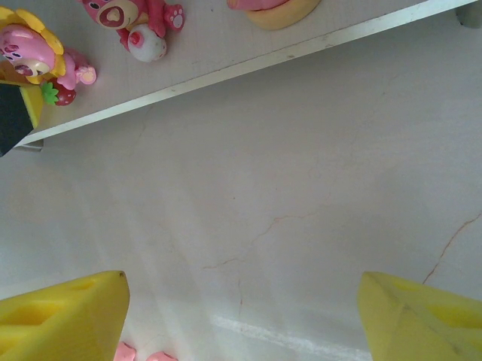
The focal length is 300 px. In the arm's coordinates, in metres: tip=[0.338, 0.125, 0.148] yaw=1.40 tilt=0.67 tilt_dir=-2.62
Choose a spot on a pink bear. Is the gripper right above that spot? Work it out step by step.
Pink bear: pixel (119, 15)
Going straight down, the gripper lands at: (326, 233)
Error right in the picture ~ -0.092 m
Error up in the picture ~ 0.128 m
Picture right, in the arm's axes = (cos(yaw), sin(yaw)) = (cos(1.40), sin(1.40)) = (0.170, 0.985)
Picture up, in the arm's axes = (-sin(yaw), cos(yaw)) = (-0.985, 0.170)
Move = error right * picture right + error up * picture up = -0.092 * (0.170, 0.985) + 0.128 * (-0.985, 0.170) = (-0.142, -0.069) m
Target = tip + move = (0.338, 0.125) + (-0.142, -0.069) = (0.196, 0.056) m
Distance to move = sqrt((-0.142)**2 + (-0.069)**2) = 0.158 m
Lined up (within 0.02 m)? 0.158 >= 0.02, so no
